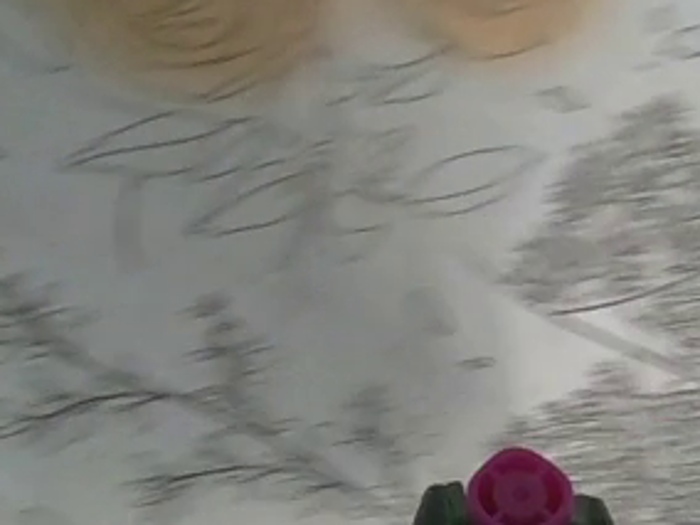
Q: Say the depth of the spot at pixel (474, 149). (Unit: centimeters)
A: ~15.6 cm.
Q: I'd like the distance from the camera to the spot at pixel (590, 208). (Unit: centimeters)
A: ~16.1 cm.
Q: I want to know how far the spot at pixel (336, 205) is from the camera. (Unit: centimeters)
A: ~15.4 cm.
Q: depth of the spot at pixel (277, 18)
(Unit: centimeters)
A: ~14.8 cm.
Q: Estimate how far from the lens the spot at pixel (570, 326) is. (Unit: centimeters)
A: ~16.4 cm.
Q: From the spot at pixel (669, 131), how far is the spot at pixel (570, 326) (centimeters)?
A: ~3.4 cm.
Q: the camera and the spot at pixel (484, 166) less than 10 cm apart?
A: No.
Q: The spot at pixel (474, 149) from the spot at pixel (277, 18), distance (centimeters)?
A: ~3.2 cm.
